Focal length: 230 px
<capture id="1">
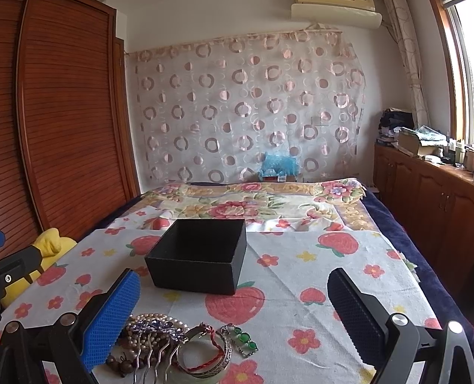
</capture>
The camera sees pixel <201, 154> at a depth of 2.27m.
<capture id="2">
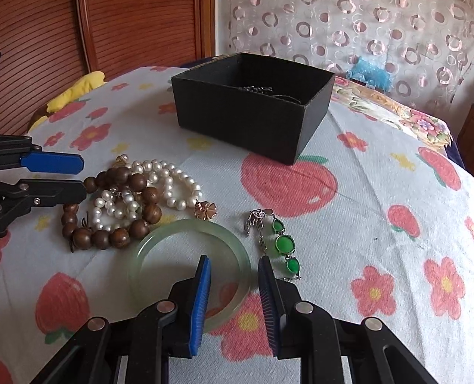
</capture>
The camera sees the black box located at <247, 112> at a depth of 0.18m.
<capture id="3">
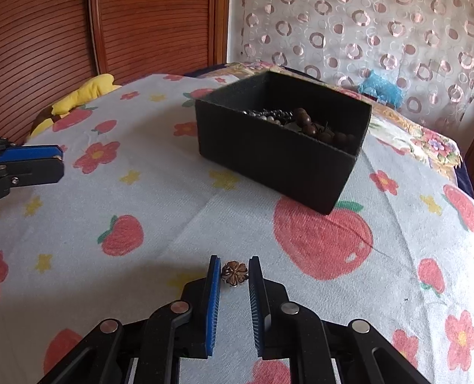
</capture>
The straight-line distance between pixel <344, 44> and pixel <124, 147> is 2.00m.
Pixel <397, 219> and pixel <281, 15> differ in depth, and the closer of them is pixel <397, 219>.
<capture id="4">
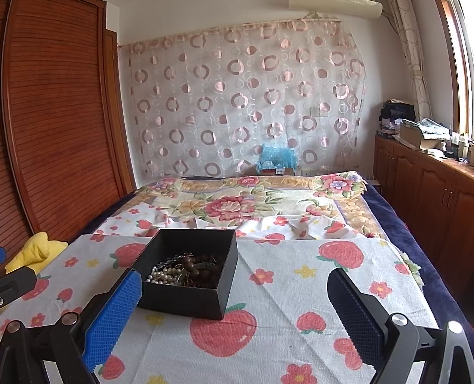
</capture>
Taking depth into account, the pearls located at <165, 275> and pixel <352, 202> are 1.08m apart.
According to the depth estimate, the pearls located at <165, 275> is 0.30m from the camera.
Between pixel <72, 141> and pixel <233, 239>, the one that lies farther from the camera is pixel <72, 141>.
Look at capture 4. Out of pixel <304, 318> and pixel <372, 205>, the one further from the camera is pixel <372, 205>.
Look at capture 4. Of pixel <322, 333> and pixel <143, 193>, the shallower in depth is pixel <322, 333>.
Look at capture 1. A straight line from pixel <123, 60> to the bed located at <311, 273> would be 2.60m long.
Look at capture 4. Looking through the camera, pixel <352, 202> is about 1.11m away.
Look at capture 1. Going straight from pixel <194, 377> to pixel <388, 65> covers 2.63m.
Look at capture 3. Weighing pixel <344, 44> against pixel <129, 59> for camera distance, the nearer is pixel <129, 59>.
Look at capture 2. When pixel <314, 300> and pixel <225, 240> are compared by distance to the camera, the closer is pixel <314, 300>.
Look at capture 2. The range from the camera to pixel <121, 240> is 0.13m.
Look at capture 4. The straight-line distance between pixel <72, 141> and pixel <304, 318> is 1.24m.
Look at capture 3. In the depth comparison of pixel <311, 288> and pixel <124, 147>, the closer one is pixel <311, 288>.
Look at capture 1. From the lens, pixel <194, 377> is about 0.17m away.
